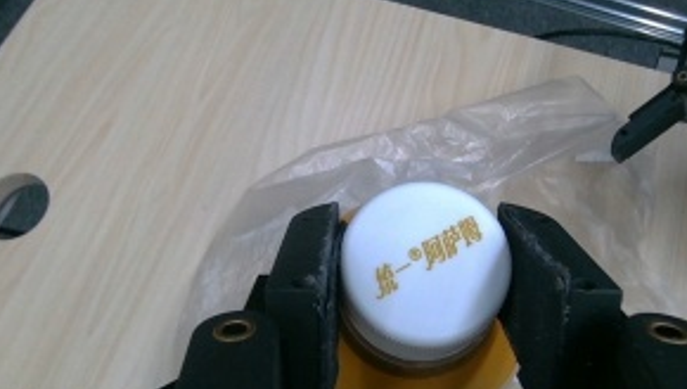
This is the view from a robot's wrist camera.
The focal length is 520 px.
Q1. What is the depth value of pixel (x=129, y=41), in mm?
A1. 416 millimeters.

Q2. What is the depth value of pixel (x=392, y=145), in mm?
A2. 324 millimeters.

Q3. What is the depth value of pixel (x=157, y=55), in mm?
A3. 409 millimeters.

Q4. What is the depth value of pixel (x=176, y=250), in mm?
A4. 345 millimeters.

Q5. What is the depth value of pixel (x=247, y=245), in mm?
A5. 272 millimeters.

